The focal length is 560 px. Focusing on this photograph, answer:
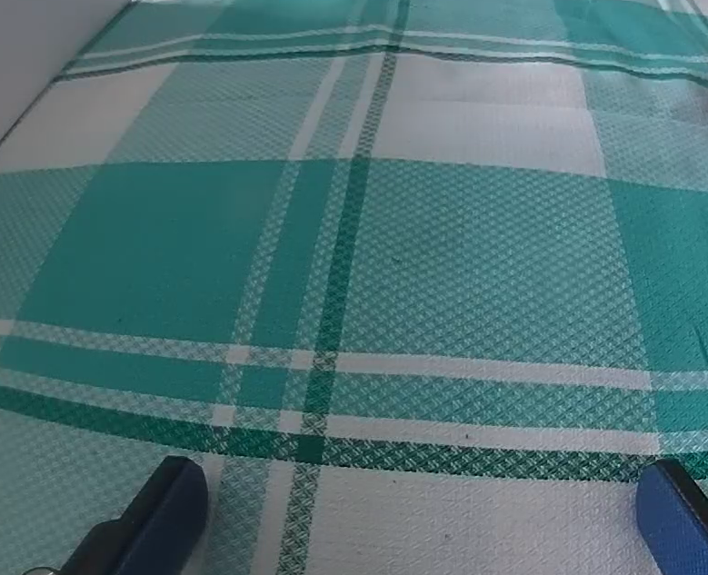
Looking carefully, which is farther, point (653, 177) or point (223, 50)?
point (223, 50)

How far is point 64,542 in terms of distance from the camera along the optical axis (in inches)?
4.29

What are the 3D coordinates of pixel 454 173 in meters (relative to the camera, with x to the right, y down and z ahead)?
(0.031, -0.036, 0.173)

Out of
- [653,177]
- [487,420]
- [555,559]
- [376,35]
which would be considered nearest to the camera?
[555,559]

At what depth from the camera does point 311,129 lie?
0.640 ft

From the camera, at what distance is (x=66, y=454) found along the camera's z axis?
0.123 m

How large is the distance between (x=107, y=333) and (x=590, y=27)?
252 mm

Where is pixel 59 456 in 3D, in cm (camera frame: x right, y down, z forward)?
(-7.5, 4.1, 12.3)

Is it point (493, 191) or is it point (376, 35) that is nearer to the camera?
point (493, 191)

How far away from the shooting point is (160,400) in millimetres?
132

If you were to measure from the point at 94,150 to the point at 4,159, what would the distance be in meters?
0.054

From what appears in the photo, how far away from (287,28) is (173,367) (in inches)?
7.46

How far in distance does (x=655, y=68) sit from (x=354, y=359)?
0.638 ft

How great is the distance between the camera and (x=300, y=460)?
119 mm

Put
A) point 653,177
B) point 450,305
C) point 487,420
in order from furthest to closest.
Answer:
1. point 653,177
2. point 450,305
3. point 487,420

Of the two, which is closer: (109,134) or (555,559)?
(555,559)

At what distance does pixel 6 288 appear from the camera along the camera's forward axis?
162mm

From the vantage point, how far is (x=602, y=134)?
0.182m

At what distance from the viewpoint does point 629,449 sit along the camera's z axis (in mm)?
110

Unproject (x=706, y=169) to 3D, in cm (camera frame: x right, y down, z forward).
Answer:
(12.3, -4.4, 16.8)

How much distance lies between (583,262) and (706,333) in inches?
1.56

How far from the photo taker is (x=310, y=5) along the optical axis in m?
0.273

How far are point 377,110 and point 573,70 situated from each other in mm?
88
